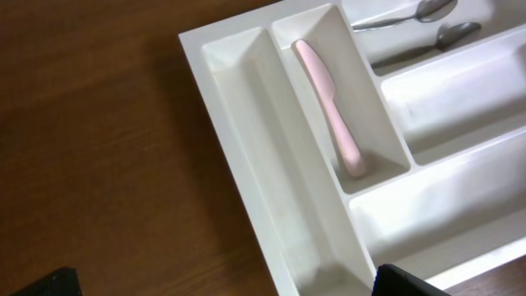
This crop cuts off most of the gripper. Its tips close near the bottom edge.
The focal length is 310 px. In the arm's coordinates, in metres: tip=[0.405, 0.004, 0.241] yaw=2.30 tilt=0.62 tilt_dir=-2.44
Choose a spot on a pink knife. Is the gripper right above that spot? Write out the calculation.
Pink knife: at (316, 68)
Going straight down, the gripper lands at: (223, 241)
Gap right in the picture ≈ 0.109 m
Gap up in the picture ≈ 0.203 m
Picture right, in the arm's axes = (cos(yaw), sin(yaw)) = (cos(2.30), sin(2.30)) = (-0.666, 0.746)
Picture up, in the arm's axes = (-sin(yaw), cos(yaw)) = (-0.746, -0.666)
Move = gap right × picture right + gap up × picture up = 0.109 × (-0.666, 0.746) + 0.203 × (-0.746, -0.666) = (-0.224, -0.054) m
Goal = tip + move = (0.405, 0.004) + (-0.224, -0.054) = (0.181, -0.050) m
Distance to move = √((-0.224)² + (-0.054)²) = 0.230 m
Lined up (within 0.02 m)? 0.230 ≥ 0.02, so no
